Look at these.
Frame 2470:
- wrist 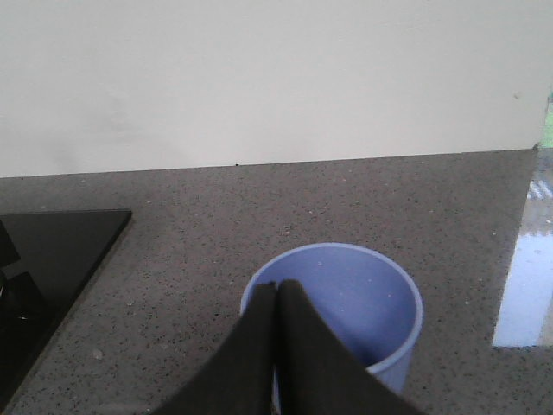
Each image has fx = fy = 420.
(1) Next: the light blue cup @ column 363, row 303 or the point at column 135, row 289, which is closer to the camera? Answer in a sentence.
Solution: The light blue cup @ column 363, row 303 is the nearer one.
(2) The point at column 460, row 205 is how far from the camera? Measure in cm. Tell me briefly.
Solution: Looks like 42.4 cm.
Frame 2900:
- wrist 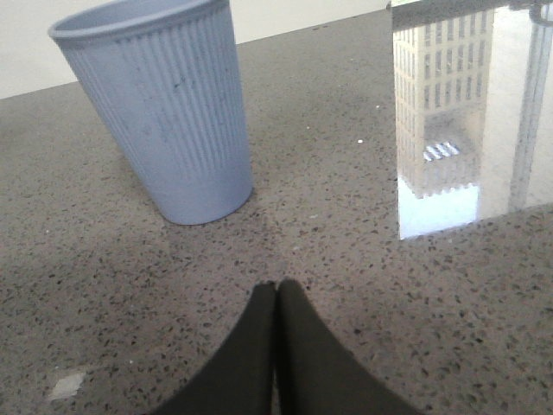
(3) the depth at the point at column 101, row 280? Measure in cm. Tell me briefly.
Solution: 20.7 cm or so.
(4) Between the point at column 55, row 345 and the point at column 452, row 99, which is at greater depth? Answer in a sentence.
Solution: I think the point at column 452, row 99.
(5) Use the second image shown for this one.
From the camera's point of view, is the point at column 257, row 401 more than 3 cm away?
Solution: yes
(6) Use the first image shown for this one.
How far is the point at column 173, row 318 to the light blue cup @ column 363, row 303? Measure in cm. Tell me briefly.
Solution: About 17.1 cm, straight-line.
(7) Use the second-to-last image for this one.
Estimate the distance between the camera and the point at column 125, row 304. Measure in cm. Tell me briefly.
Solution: Around 35.8 cm.
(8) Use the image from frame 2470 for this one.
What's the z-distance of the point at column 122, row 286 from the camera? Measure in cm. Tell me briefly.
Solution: 37.8 cm or so.
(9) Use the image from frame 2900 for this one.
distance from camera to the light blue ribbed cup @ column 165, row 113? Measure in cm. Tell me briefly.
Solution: 18.4 cm or so.
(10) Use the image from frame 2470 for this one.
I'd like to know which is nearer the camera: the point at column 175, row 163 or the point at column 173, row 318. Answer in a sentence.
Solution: The nearer one is the point at column 173, row 318.
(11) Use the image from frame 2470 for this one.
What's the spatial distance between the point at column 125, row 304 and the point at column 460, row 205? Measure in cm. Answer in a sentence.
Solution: It's about 32.8 cm.
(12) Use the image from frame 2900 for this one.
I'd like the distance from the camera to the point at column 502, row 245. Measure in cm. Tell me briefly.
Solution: 17.9 cm or so.
